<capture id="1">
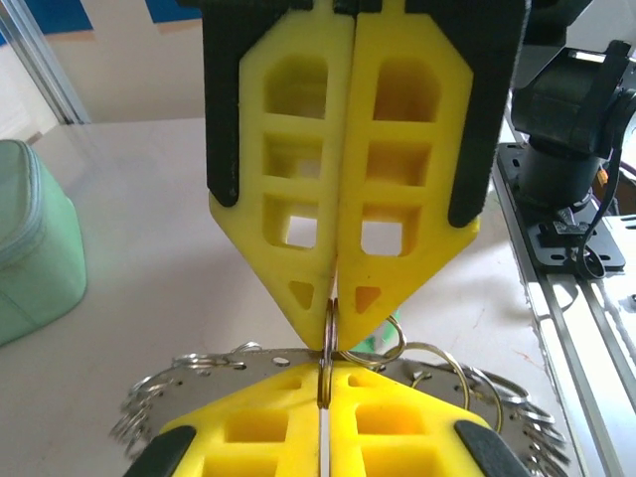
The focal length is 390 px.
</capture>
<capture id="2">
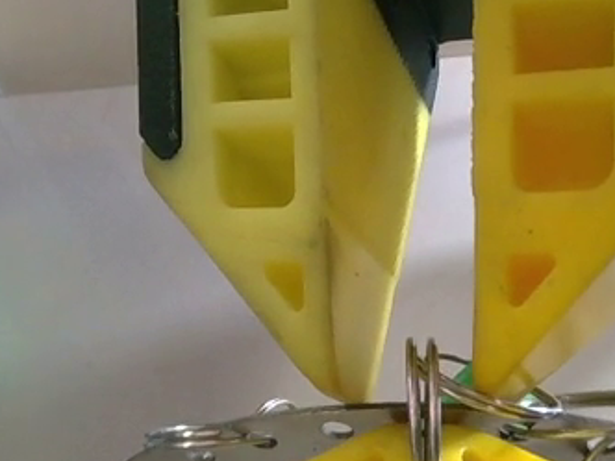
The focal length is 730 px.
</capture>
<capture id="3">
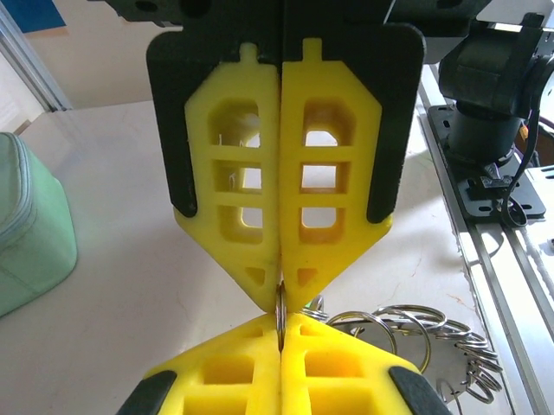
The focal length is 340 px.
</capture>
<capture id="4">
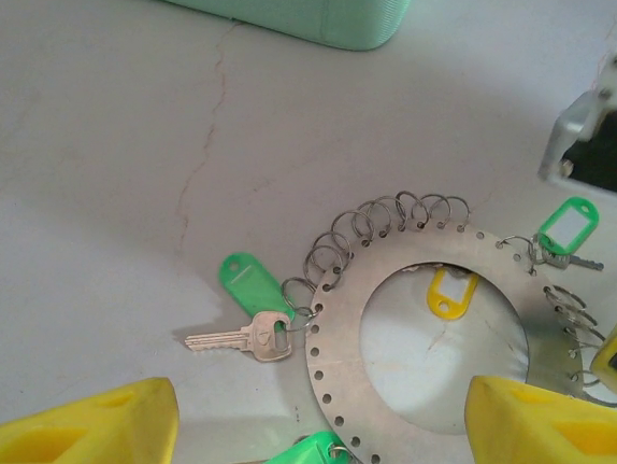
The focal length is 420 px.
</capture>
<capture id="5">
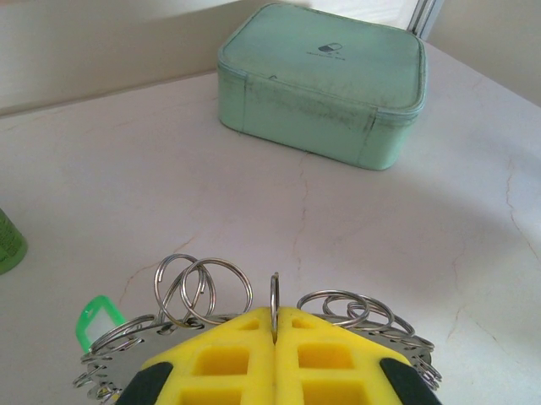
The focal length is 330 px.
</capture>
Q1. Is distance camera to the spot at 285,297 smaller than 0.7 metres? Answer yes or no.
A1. yes

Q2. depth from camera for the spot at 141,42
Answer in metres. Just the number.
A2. 0.484

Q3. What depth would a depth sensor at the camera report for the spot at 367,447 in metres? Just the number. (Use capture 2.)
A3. 0.086

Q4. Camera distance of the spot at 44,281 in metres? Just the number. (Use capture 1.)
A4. 0.335

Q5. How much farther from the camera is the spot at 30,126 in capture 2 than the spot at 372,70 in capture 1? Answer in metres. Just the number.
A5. 0.616

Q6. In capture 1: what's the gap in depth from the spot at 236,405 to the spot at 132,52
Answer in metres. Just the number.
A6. 0.597

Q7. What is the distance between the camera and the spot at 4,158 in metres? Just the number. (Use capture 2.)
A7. 0.642

